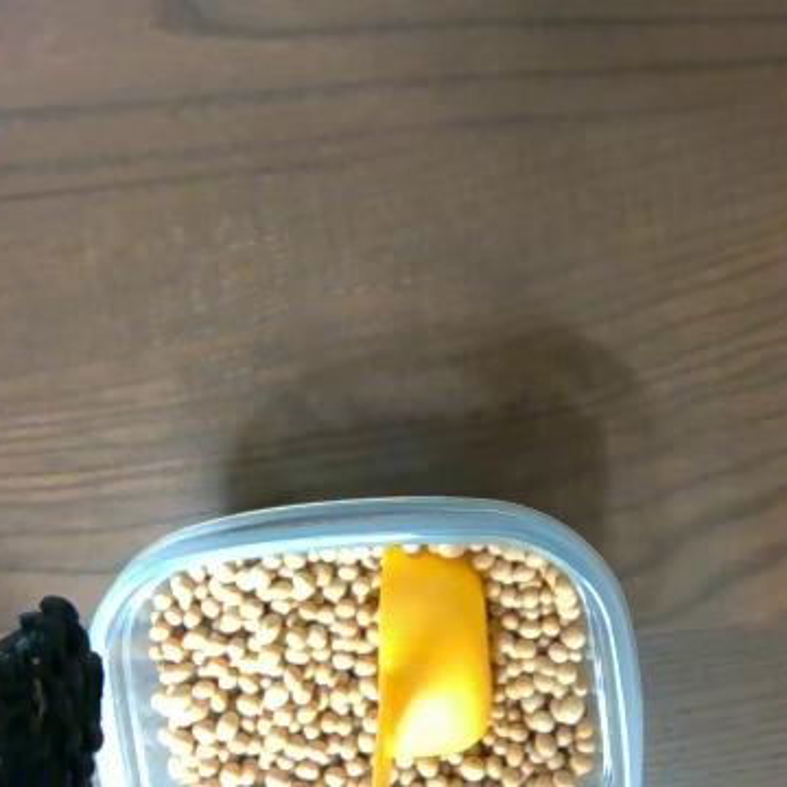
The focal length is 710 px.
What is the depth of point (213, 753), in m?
0.221
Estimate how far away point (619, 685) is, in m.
0.202
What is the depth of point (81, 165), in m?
0.274
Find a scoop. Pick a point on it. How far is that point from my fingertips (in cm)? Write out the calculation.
Where the fingertips would meet: at (420, 650), depth ≈ 9.5 cm
Scoop: at (436, 659), depth ≈ 20.6 cm
Forward = object depth - fingertip depth = 20.6 - 9.5 = 11.1 cm
Right of the fingertips ≈ 0.4 cm
Down from the fingertips ≈ 4.3 cm
Straight-line distance = √(forward² + right² + down²) = √(11.1² + 0.4² + 4.3²) = 11.9 cm
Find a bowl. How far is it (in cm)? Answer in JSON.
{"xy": [396, 521], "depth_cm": 20.7}
